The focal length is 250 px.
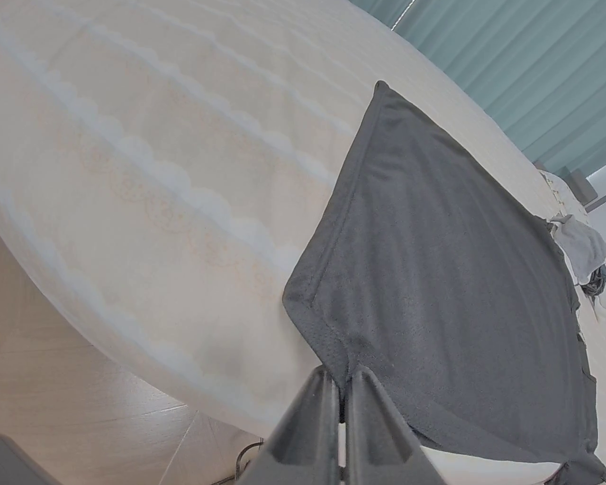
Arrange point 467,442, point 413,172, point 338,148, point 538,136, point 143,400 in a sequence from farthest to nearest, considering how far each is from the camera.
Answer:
point 538,136, point 143,400, point 413,172, point 338,148, point 467,442

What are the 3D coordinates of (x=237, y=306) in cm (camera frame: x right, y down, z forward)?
(-3.2, 3.1, 11.8)

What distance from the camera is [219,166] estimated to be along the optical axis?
5.80 inches

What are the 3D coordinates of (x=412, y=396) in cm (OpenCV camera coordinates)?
(5.9, 8.8, 11.6)

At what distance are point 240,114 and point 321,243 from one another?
0.12 meters

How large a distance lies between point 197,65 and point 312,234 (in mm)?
184

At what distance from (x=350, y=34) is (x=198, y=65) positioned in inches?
18.40

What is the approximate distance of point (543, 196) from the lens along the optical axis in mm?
695

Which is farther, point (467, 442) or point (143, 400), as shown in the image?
point (143, 400)

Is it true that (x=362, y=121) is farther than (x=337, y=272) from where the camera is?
Yes

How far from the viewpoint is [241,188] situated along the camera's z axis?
0.15 m

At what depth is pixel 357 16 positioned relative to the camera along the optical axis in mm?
699

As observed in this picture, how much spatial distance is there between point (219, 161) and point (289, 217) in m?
0.06

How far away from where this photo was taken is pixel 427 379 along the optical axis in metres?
0.12

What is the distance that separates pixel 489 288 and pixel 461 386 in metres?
0.11

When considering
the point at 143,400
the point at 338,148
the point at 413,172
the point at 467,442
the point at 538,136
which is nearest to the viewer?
the point at 467,442

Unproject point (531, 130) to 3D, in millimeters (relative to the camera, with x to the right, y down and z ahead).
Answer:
(1501, -775, 1127)

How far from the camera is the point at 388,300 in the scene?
14.2cm

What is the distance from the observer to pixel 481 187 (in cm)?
28.8

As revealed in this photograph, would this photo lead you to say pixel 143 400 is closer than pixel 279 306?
No

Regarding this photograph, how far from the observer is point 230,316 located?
0.375 ft

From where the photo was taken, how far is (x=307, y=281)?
0.427ft

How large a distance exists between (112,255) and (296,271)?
0.09 metres
